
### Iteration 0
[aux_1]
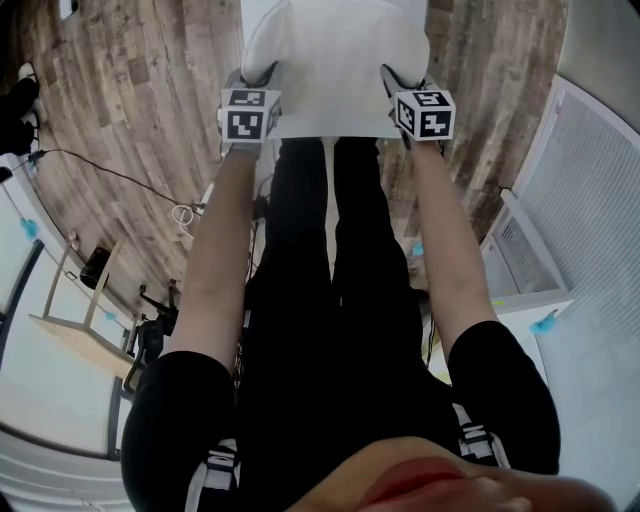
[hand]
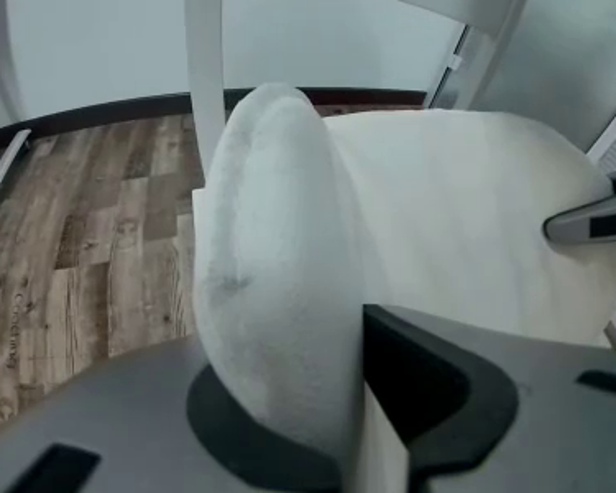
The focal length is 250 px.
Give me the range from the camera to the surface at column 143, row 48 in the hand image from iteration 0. 716 millimetres

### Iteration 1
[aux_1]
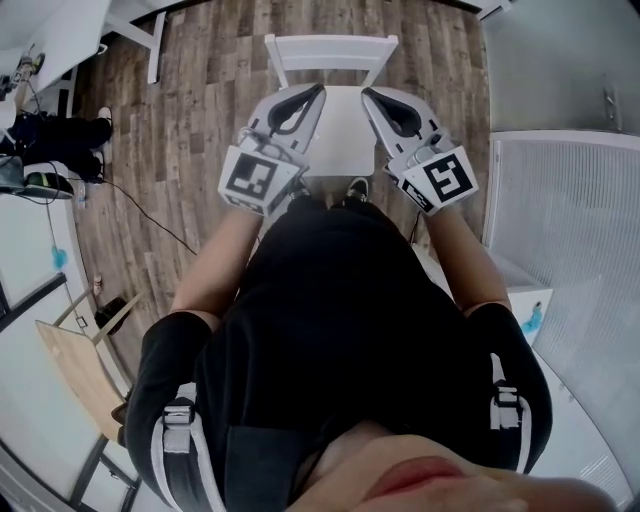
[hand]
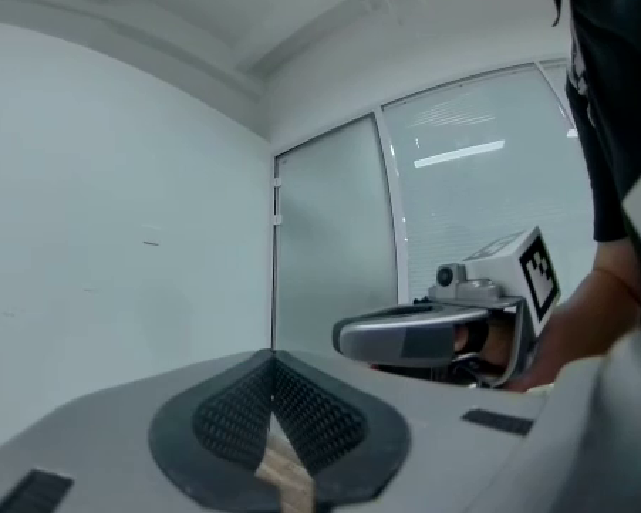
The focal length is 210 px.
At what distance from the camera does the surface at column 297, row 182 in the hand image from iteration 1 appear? 1681 millimetres
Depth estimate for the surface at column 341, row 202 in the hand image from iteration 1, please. 1466 millimetres
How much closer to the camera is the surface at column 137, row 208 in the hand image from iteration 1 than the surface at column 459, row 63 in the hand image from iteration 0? 139 millimetres
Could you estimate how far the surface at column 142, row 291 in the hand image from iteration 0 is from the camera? 633 millimetres
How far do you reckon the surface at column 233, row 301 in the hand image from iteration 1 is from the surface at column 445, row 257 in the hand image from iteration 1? 1330 millimetres
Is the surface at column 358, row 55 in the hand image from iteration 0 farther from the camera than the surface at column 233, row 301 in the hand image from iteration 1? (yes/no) No
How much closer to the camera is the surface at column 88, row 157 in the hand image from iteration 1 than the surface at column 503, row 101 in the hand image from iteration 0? 266 millimetres
